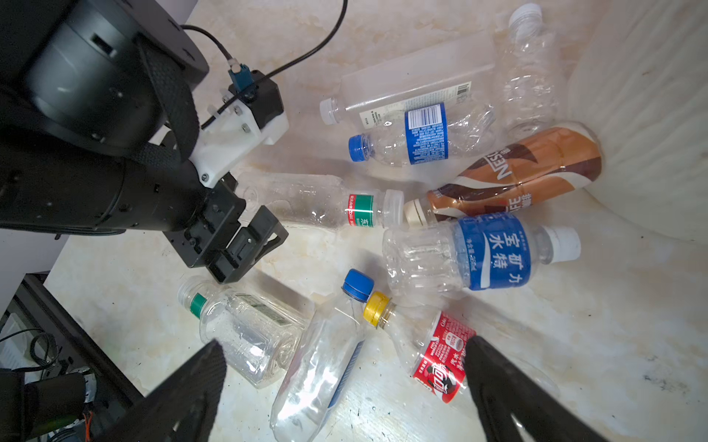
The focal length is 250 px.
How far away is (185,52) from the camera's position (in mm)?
126

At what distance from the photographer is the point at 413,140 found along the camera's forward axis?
265 mm

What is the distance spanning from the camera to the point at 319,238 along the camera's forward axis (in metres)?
0.325

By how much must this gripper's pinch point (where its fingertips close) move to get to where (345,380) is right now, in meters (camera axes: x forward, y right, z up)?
(0.155, 0.003, -0.110)

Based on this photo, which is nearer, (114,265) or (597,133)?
(597,133)

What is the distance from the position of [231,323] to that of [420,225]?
0.228 metres

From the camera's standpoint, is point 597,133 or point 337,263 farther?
point 337,263

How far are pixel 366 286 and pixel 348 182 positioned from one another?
0.444ft

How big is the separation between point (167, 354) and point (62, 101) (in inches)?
14.55

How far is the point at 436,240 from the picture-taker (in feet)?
0.761

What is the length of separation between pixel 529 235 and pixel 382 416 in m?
0.217

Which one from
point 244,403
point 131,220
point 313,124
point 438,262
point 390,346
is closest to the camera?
point 131,220

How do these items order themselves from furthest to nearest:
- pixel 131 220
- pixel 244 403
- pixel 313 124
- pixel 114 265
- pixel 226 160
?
1. pixel 114 265
2. pixel 313 124
3. pixel 244 403
4. pixel 226 160
5. pixel 131 220

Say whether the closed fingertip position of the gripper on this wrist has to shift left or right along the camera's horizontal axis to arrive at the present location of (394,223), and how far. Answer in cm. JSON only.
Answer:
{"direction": "right", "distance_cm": 5.4}

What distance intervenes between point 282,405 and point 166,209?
7.68 inches

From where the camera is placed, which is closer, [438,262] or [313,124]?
[438,262]

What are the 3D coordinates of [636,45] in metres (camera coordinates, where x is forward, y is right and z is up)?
(0.158, 0.188, 0.098)

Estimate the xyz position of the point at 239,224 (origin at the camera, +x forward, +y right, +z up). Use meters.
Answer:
(0.207, -0.087, -0.012)

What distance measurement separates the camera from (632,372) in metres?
0.206

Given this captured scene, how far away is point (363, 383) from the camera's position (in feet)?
0.873

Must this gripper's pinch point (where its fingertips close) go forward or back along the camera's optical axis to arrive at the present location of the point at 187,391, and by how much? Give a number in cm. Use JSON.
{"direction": "back", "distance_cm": 2.1}

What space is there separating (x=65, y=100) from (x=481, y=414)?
0.638 feet

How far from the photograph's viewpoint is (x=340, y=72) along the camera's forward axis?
1.270ft

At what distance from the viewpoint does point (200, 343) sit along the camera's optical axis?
34.1cm

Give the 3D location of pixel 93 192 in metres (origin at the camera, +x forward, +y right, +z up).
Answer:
(0.133, -0.134, 0.008)

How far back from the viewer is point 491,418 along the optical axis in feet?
0.263

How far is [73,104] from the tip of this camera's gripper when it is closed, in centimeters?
14.4
